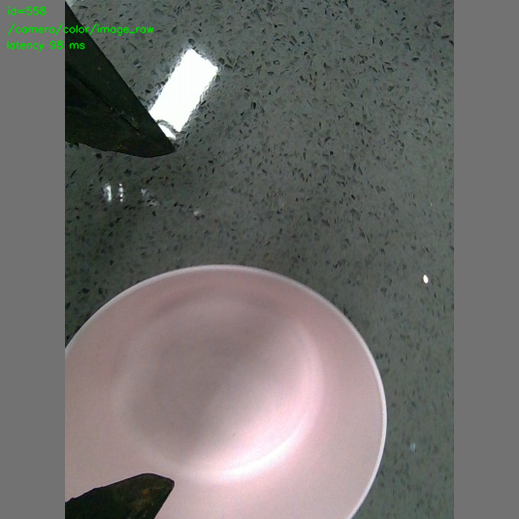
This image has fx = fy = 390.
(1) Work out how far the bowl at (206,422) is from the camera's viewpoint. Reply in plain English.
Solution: 16.9 cm or so.
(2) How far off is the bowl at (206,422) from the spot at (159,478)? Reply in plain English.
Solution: Around 7.4 cm.
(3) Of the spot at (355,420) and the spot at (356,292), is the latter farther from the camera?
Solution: Yep.
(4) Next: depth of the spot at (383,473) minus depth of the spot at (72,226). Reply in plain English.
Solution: Depth difference is 3.2 cm.
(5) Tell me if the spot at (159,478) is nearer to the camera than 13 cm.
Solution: Yep.
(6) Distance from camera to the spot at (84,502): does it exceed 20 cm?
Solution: Nope.
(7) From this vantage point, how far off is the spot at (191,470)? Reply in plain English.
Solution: Estimated at 16.8 cm.
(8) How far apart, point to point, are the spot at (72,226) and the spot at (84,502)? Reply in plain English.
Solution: The distance is about 10.5 cm.
